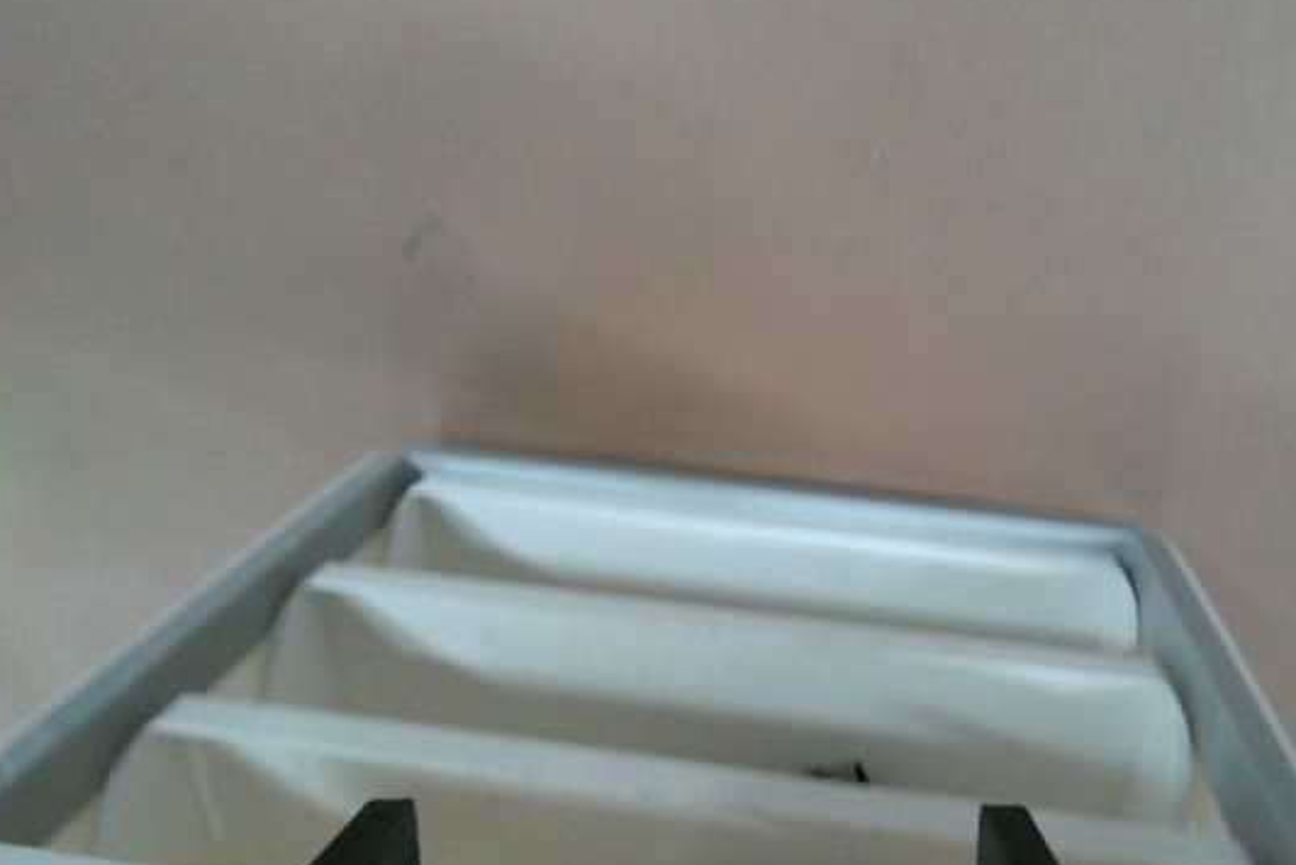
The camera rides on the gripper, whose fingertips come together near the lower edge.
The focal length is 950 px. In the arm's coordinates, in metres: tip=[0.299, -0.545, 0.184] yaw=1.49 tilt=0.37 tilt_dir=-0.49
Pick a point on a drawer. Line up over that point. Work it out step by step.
Drawer: pixel (702, 822)
Where the gripper would land: (811, 453)
Gap right in the image ≈ -0.008 m
Gap up in the image ≈ -0.028 m
Image right, in the arm's axes = (cos(yaw), sin(yaw)) = (cos(1.49), sin(1.49)) = (0.081, 0.997)
Image up, in the arm's axes = (-sin(yaw), cos(yaw)) = (-0.997, 0.081)
Move = gap right × image right + gap up × image up = -0.008 × (0.081, 0.997) + (-0.028) × (-0.997, 0.081) = (0.027, -0.010) m
Goal = tip + move = (0.299, -0.545) + (0.027, -0.010) = (0.326, -0.555) m
Length of the move = √(0.027² + (-0.010)²) = 0.029 m
Lined up before moving (within 0.02 m)? 0.029 ≥ 0.02, so no
